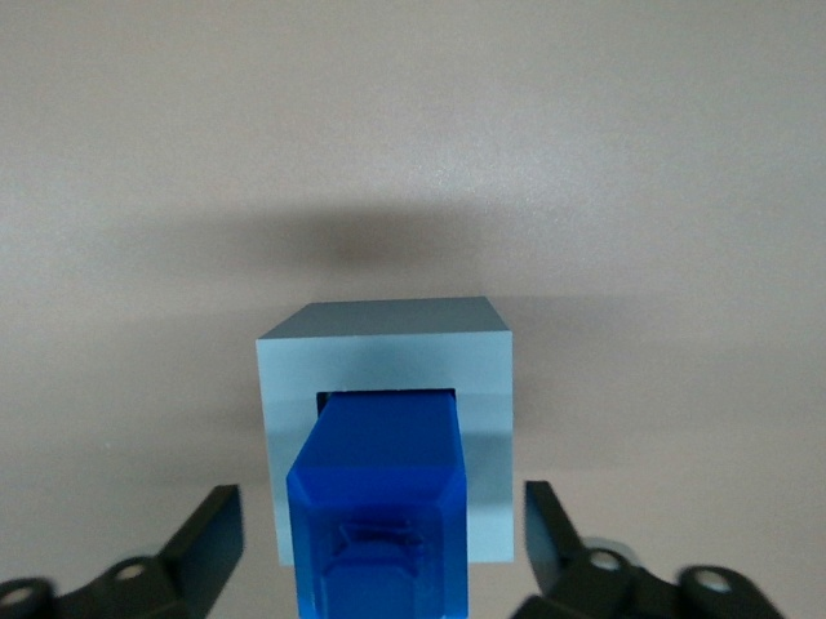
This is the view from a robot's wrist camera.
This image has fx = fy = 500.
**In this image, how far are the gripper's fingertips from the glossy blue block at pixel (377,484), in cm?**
3.3 cm

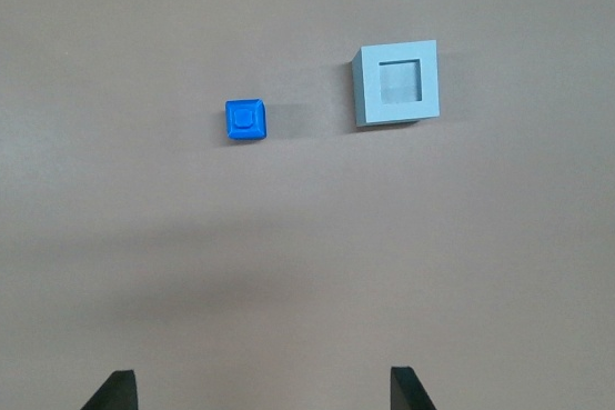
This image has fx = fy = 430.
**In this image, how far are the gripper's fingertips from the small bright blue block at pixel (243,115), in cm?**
41.0 cm

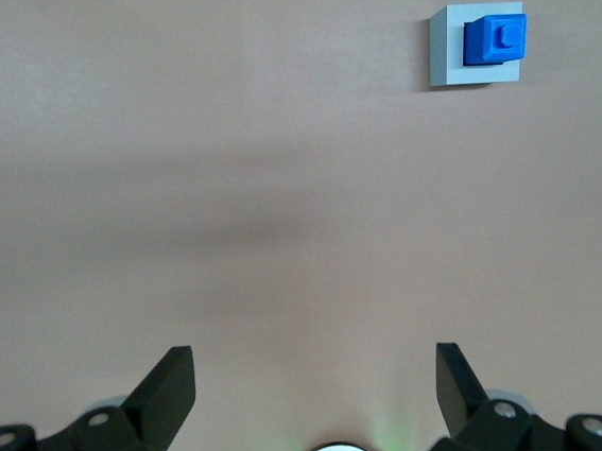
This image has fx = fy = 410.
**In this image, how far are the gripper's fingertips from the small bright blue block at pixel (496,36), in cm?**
40.4 cm

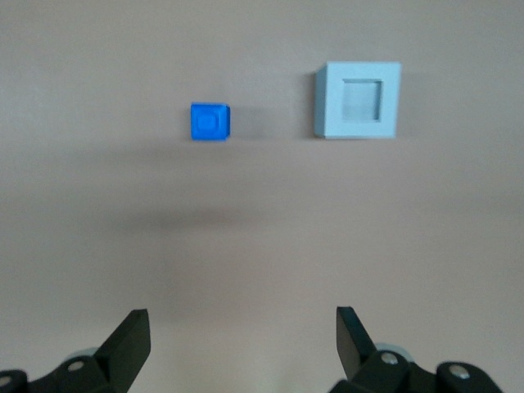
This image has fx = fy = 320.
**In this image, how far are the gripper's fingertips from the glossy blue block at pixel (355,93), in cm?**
32.4 cm

